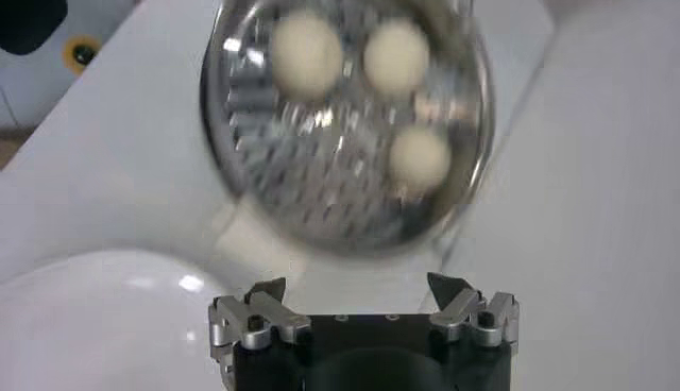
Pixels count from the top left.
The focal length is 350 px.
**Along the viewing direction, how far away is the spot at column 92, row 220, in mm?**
412 mm.

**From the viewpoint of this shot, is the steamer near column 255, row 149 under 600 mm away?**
Yep.

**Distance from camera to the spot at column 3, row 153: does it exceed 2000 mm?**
Nope.

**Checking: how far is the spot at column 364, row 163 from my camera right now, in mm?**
399 mm.

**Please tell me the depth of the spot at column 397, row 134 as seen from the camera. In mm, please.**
411 mm.

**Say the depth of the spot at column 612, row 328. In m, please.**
0.399 m.

